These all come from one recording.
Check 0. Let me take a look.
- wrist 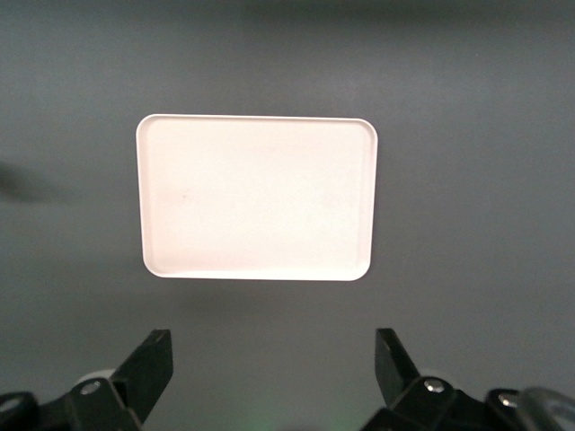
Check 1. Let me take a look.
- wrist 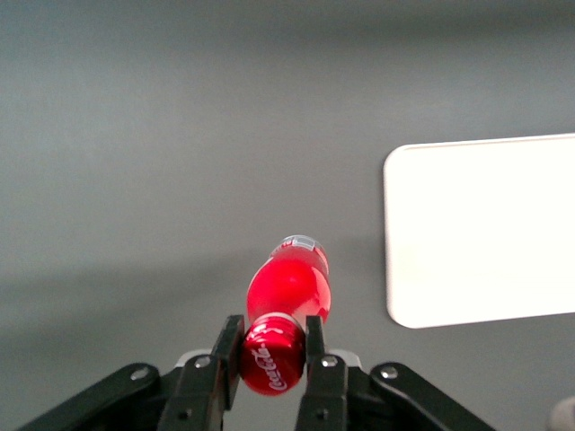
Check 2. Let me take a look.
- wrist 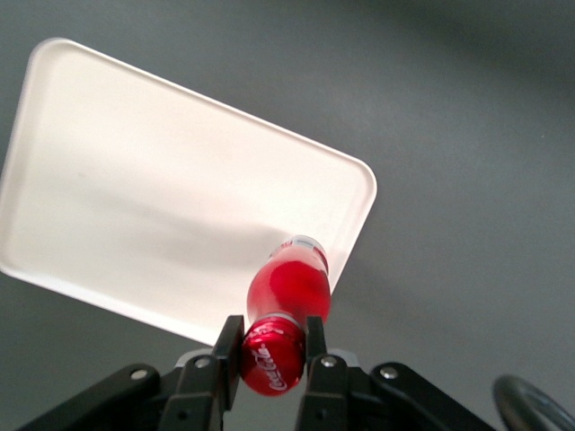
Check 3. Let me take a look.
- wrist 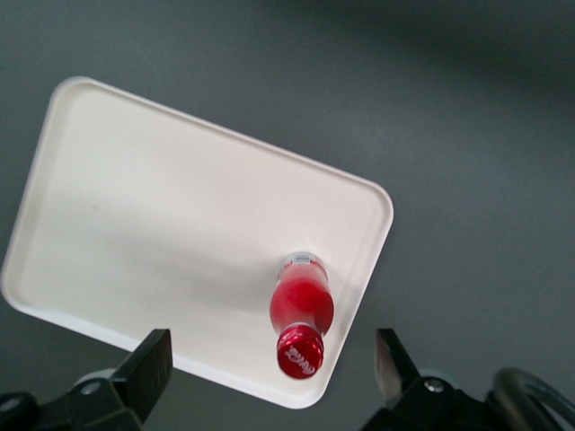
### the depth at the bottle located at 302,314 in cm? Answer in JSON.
{"result_cm": 23.0}

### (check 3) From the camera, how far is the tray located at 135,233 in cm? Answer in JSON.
{"result_cm": 37.1}

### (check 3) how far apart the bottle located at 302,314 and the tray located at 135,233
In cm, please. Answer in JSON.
{"result_cm": 23.0}

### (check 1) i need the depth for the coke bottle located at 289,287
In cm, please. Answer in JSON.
{"result_cm": 17.2}

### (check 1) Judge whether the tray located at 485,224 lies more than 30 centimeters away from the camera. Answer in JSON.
{"result": true}

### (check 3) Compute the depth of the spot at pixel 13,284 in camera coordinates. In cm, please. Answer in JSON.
{"result_cm": 37.6}

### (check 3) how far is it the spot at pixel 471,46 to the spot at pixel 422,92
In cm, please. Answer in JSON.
{"result_cm": 6.8}

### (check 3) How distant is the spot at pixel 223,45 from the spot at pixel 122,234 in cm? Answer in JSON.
{"result_cm": 22.6}

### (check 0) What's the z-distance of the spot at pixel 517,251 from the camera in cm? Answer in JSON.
{"result_cm": 58.8}

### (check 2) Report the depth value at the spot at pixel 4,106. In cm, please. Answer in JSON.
{"result_cm": 34.6}

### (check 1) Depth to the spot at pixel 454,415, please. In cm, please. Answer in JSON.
{"result_cm": 8.3}

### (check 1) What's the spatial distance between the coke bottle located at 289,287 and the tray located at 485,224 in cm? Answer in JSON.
{"result_cm": 44.1}

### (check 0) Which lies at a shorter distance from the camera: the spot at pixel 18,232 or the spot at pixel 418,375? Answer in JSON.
{"result": "spot at pixel 418,375"}

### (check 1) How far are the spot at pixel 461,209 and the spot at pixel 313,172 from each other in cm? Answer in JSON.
{"result_cm": 22.3}

